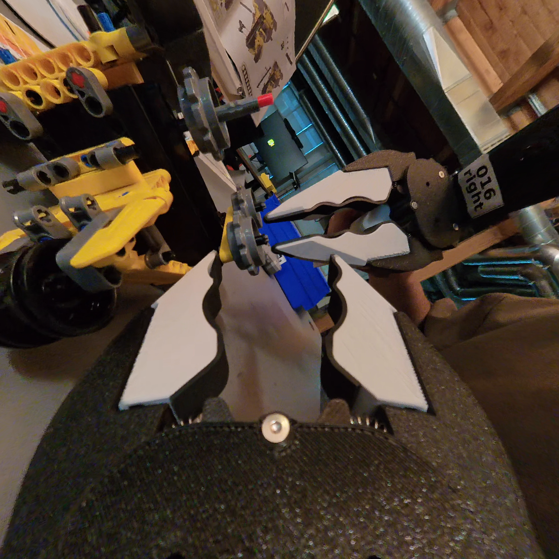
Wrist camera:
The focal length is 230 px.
Query: Say the depth of the point at (x=15, y=106).
Result: 94 millimeters.
Query: In this image, is the point at (x=102, y=554) over 20 millimeters away from the camera? (yes/no)
Result: Yes.
Query: How far from the camera would you say the point at (x=516, y=236) is?
Result: 2731 millimeters.
